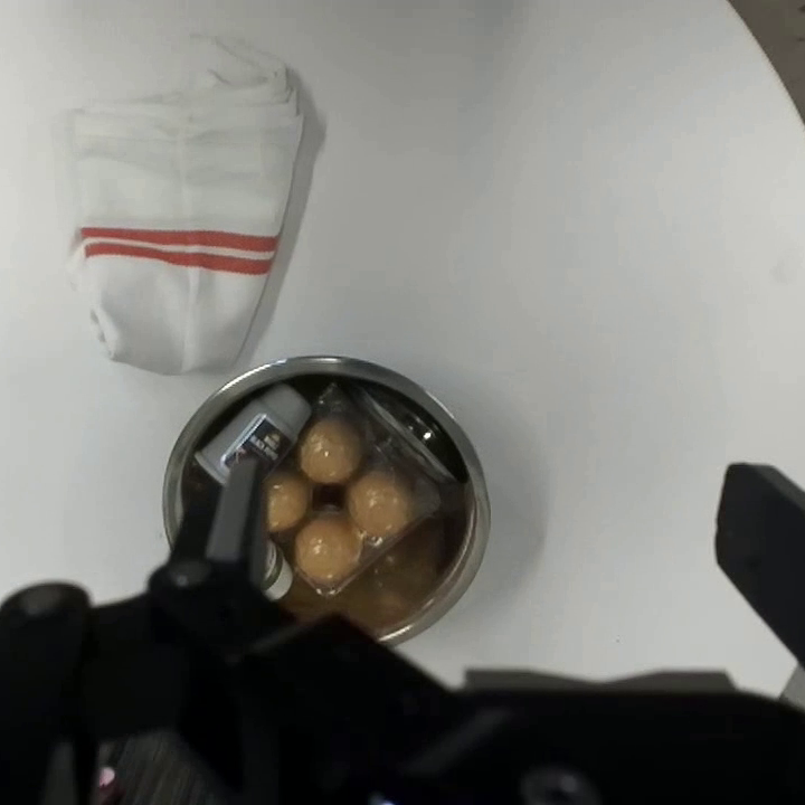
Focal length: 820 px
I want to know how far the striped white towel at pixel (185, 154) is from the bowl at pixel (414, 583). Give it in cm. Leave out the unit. 31.4
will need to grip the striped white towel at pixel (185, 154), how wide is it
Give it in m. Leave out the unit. 0.141
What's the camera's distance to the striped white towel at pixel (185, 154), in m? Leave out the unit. 0.530
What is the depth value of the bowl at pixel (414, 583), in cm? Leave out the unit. 52.9
